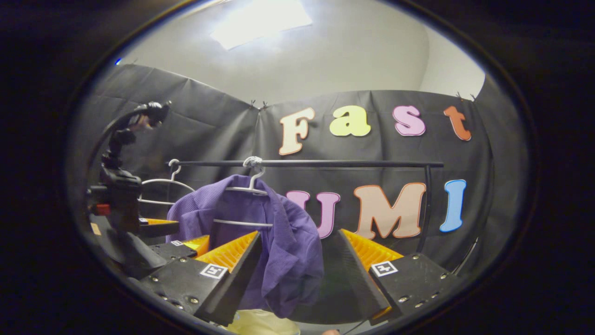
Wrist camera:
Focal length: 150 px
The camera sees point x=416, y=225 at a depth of 474 mm.
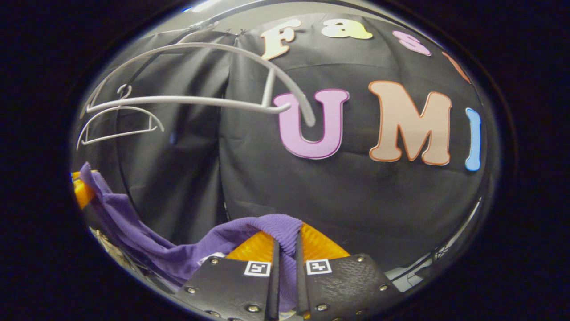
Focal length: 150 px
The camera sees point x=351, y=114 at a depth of 394 mm.
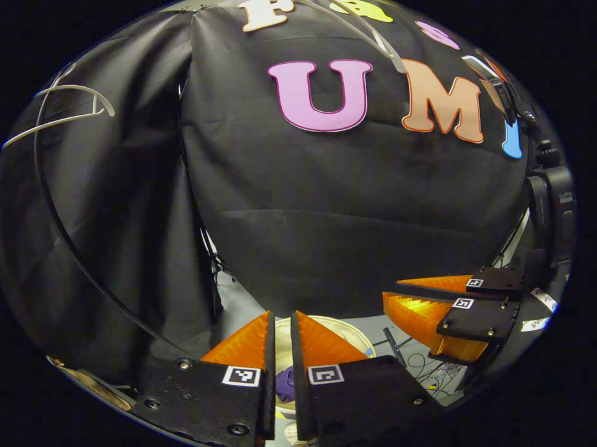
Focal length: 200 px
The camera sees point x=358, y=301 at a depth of 750 mm.
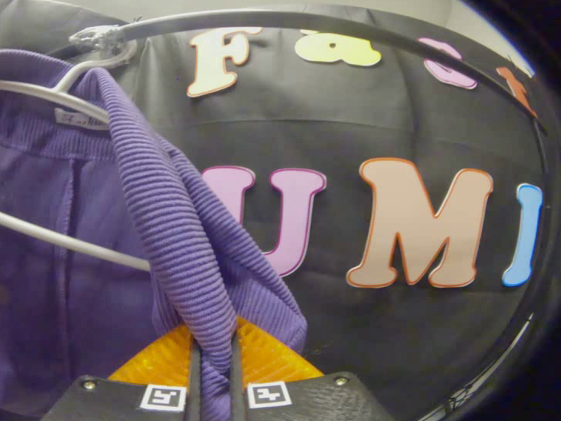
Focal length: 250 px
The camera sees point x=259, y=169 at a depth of 538 mm.
